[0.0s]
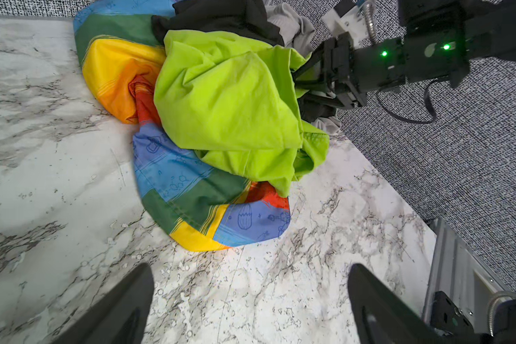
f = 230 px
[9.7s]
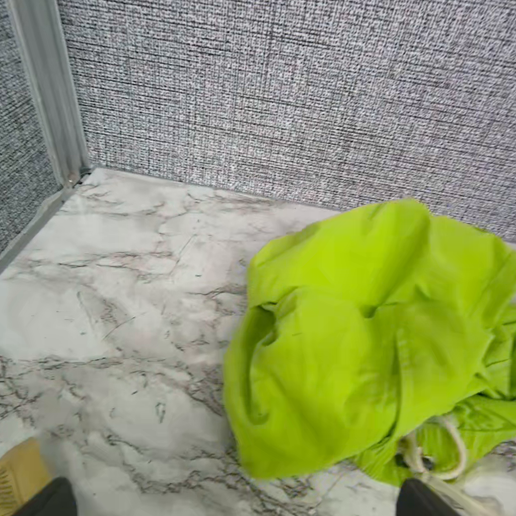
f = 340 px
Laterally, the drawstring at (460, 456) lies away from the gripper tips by 16.3 cm to the right.
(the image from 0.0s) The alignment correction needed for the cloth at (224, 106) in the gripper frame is 2.4 cm to the left and 1.3 cm up.
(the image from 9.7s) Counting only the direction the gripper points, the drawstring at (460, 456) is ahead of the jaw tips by 10.9 cm.
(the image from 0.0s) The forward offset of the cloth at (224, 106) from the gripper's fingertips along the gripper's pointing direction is 17.6 cm.
